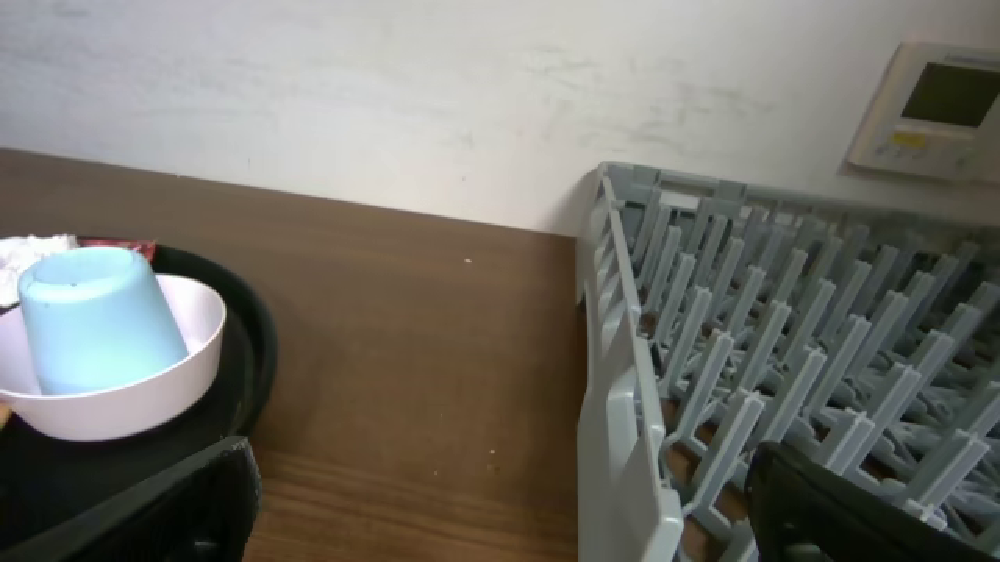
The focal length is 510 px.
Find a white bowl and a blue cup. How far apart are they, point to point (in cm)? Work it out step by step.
White bowl: at (110, 414), depth ≈ 26.6 cm
Blue cup: at (105, 341), depth ≈ 26.2 cm
Difference in the image plane ≈ 3.9 cm
Depth difference = 26.6 - 26.2 = 0.4 cm
Straight-line distance = √(difference in the image plane² + depth difference²) = √(3.9² + 0.4²) = 3.9 cm
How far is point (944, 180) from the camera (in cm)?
54.0
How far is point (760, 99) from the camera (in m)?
0.53
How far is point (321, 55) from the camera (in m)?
0.55
